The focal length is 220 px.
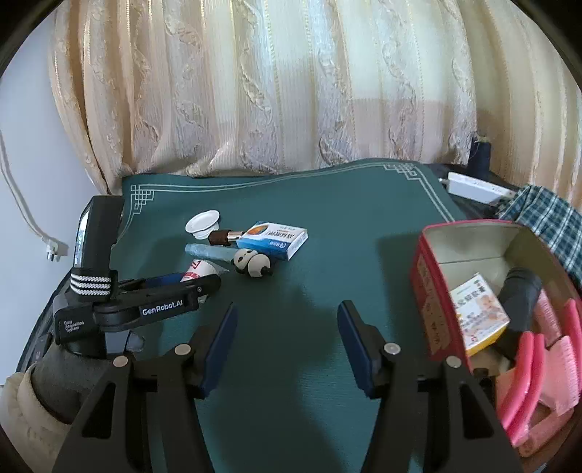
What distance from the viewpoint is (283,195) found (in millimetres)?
422

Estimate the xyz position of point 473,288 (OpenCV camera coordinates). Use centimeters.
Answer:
(14.3, 3.1, 12.4)

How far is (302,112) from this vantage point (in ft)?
1.233

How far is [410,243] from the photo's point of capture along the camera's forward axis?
10.06 inches

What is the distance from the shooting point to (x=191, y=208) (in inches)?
18.68

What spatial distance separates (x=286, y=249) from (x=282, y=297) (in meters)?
0.060

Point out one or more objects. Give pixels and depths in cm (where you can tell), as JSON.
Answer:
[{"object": "red tin box", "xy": [433, 291], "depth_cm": 15.1}, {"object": "grey sleeve", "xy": [62, 378]}]

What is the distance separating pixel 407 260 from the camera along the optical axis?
236 millimetres

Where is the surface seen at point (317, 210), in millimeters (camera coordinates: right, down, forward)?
(51, -61, 356)

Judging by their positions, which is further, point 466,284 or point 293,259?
point 293,259

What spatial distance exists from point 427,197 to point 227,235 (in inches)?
13.44

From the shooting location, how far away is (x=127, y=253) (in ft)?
1.293

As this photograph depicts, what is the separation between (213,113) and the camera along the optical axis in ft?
1.339

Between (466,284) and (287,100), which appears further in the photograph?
(287,100)

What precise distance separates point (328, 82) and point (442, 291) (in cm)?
38.4

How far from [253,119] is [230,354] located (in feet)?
1.332

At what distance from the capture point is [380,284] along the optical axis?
0.727 feet

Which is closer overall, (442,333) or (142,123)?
(442,333)
